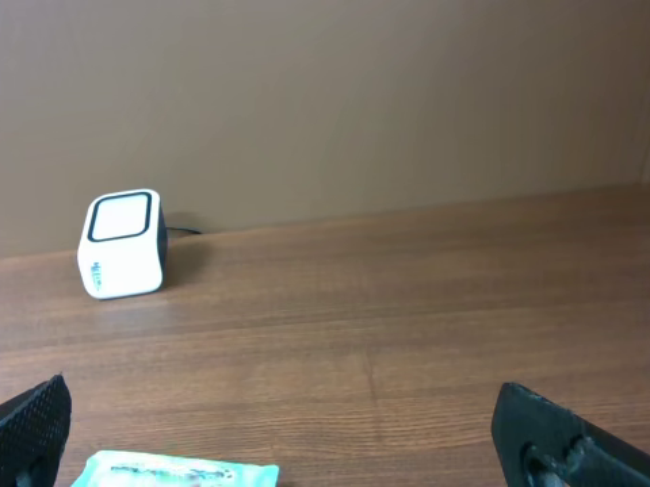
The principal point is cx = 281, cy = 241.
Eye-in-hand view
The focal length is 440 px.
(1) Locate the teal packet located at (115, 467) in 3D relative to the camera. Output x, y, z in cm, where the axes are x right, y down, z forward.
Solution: -10.2, 13.9, 26.9
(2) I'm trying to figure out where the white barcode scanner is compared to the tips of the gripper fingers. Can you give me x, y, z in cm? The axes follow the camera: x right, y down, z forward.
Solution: -17.6, -4.2, 40.0
